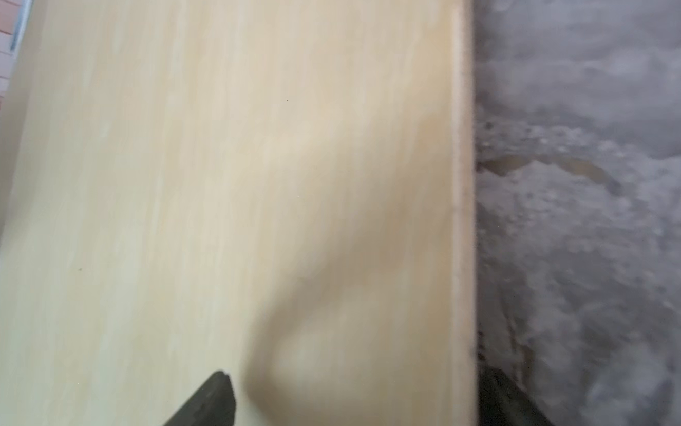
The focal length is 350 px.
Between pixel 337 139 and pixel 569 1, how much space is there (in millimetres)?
74

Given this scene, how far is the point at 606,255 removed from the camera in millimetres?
83

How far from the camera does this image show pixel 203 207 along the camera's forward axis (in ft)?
0.433

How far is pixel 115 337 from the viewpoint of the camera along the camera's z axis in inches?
6.01

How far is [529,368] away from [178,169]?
0.458ft

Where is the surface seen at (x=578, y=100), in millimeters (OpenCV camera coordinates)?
(64, -28, 87)

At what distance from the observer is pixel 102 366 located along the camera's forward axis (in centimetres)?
15.5

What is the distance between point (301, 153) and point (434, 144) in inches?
1.62

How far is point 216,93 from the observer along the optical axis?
13.6cm

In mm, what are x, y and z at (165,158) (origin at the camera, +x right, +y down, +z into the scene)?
(-74, -23, 151)

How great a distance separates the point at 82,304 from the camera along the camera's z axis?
174 millimetres

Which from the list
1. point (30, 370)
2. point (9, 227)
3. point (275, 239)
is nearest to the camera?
point (275, 239)

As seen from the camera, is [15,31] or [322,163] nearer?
[322,163]

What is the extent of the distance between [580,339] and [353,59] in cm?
9.4

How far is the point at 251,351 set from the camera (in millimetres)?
114

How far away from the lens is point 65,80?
0.237 metres

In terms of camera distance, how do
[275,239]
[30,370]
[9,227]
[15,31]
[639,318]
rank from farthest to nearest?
[15,31] > [9,227] > [30,370] > [275,239] > [639,318]

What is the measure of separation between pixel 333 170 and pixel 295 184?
1.4 cm

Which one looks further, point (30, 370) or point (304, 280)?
point (30, 370)

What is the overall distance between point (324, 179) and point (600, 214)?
74 millimetres

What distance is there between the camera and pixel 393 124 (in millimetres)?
94

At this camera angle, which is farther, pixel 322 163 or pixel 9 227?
pixel 9 227

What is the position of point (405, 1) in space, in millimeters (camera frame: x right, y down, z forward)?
(19, -57, 96)
